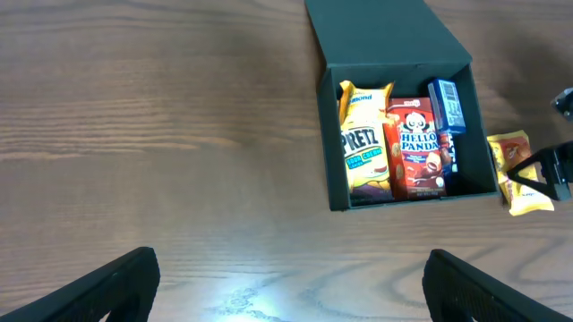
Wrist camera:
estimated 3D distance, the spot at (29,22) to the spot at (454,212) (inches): 27.3
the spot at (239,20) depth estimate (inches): 18.1
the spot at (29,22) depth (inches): 16.8
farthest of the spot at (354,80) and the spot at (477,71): spot at (477,71)
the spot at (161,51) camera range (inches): 17.2
